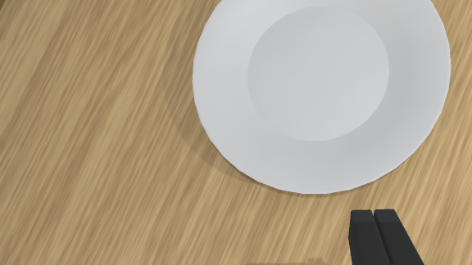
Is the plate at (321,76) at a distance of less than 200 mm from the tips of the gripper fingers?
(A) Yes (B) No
(B)

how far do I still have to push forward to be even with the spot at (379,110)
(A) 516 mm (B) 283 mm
(B)

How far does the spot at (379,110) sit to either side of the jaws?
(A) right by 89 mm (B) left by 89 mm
(A)

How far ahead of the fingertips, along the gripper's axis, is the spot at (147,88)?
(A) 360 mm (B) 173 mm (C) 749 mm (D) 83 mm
(A)

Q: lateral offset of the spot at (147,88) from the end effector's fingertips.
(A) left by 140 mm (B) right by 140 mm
(A)

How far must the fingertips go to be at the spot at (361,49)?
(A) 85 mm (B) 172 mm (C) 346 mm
(C)

